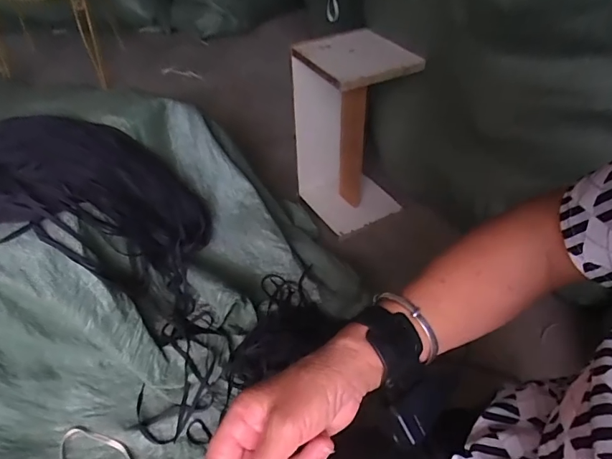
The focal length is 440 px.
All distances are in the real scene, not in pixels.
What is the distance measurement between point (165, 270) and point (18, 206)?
12.10 inches

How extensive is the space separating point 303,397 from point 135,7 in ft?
7.85

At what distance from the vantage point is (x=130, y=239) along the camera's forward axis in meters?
0.82

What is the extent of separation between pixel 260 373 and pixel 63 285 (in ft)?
1.14

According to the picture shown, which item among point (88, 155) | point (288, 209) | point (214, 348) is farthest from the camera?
point (288, 209)

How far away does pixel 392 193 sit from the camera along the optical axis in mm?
1313

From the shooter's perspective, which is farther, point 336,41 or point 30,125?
point 336,41

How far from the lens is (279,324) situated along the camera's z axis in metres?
0.83

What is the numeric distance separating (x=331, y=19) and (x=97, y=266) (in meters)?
1.24

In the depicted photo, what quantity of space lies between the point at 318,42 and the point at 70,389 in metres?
0.84

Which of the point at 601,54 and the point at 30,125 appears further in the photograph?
the point at 30,125

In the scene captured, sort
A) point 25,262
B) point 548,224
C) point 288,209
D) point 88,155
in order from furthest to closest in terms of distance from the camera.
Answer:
point 288,209
point 88,155
point 25,262
point 548,224

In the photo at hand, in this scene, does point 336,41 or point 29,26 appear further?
point 29,26

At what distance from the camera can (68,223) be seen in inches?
28.01

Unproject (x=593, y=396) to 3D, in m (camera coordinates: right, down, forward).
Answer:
(0.153, 0.088, 0.221)

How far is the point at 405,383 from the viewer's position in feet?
1.03

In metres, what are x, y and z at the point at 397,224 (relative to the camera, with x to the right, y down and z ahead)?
(0.249, -0.012, 1.176)

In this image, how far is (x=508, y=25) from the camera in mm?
793

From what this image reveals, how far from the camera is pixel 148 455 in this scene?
2.394ft

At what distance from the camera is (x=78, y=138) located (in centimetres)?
75.5

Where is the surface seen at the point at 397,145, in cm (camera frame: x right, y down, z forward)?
(25.0, -22.8, 120.1)

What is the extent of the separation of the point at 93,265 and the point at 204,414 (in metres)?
0.32

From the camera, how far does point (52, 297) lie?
69.3 centimetres
